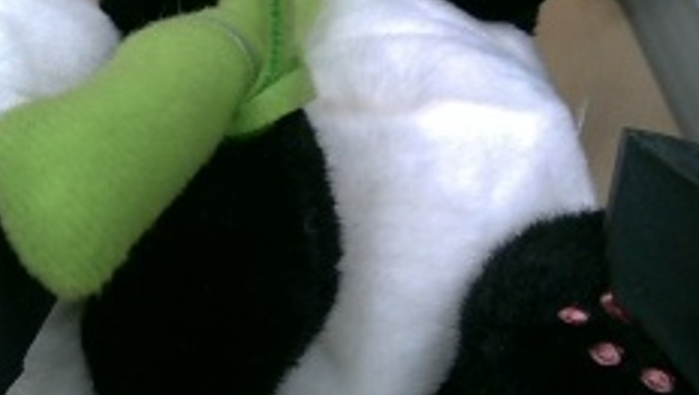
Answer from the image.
please estimate depth for the surface at (369, 245)
(Unit: cm) Leave out the unit.
11.6
How far does the surface at (423, 321) lie from the point of view of this shot? (Unit: cm) Leave out the unit.
11.3
For this image, determine the depth of the surface at (317, 170). (Unit: cm) Leave out the unit.
11.7
What's the depth of the surface at (423, 275) in this frame? (Unit: cm) Leave out the unit.
11.4
Range to the surface at (387, 215)? (Unit: cm) Leave out the unit.
11.7
